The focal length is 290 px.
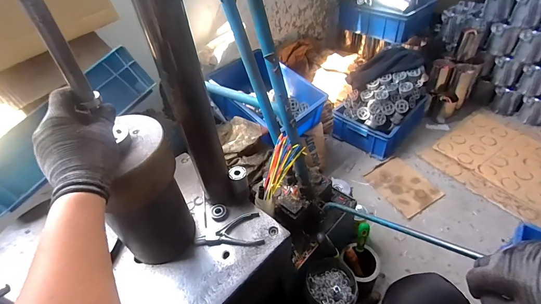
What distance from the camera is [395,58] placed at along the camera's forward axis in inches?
46.47

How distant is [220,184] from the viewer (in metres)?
0.625

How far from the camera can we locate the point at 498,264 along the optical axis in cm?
35.7

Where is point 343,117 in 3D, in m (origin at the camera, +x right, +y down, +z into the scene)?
(0.331, -0.156, 1.342)

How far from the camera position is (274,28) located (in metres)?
1.393

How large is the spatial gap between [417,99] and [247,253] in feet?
3.751

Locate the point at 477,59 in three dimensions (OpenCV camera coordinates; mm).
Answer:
(1034, -464, 1470)

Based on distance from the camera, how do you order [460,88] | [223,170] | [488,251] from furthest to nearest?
1. [460,88]
2. [488,251]
3. [223,170]

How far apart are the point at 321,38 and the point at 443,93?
74.2 cm

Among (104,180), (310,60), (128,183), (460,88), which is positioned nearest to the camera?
(104,180)

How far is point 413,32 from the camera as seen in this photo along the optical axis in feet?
5.289

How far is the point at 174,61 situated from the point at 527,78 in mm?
1624

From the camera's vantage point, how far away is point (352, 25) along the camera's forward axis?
1.572m

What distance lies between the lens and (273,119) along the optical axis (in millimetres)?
670

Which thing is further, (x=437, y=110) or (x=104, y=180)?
(x=437, y=110)

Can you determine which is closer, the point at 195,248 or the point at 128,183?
the point at 128,183

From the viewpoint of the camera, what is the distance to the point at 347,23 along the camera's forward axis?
1586 millimetres

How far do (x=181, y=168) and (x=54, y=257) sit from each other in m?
0.486

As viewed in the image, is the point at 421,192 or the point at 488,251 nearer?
the point at 488,251

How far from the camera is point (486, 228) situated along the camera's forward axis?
1.038 m

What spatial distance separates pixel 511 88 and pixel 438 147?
487mm

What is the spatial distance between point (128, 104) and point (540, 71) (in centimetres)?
166.7

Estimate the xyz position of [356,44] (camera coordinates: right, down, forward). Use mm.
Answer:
(482, -601, 1646)
